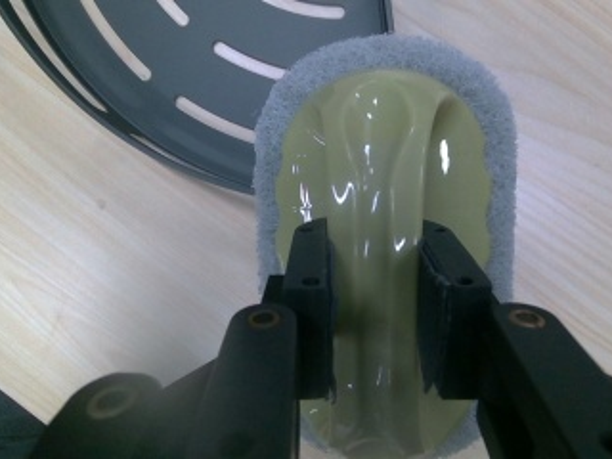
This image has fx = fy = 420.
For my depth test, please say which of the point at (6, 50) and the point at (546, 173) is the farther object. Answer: the point at (6, 50)
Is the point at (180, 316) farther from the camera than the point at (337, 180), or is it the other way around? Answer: the point at (180, 316)
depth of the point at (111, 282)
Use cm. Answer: 28.2 cm
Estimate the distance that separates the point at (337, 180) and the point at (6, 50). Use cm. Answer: 28.6 cm
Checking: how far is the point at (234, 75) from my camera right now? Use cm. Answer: 25.6 cm
